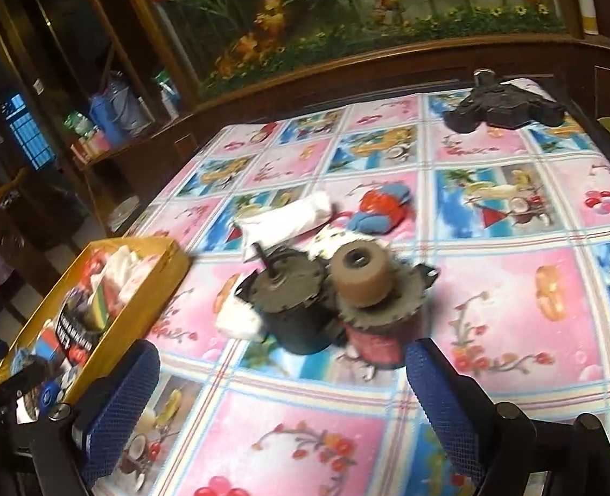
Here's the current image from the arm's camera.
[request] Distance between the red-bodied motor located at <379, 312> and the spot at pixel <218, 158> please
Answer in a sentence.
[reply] In the real scene, the red-bodied motor located at <379, 312> and the spot at pixel <218, 158> are separated by 57.5 centimeters, point to point.
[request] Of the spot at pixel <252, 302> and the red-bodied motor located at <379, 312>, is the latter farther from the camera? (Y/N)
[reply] N.
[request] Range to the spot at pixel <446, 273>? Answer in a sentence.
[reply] The spot at pixel <446, 273> sits 26.4 centimeters from the camera.
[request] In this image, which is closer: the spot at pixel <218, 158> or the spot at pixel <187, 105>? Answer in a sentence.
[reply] In the depth comparison of the spot at pixel <218, 158> and the spot at pixel <187, 105>, the closer one is the spot at pixel <218, 158>.
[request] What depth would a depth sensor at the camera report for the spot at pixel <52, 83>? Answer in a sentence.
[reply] Measured from the camera, the spot at pixel <52, 83> is 160.5 centimeters away.
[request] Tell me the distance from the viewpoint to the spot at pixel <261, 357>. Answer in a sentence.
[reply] The spot at pixel <261, 357> lies at roughly 26.4 centimeters from the camera.
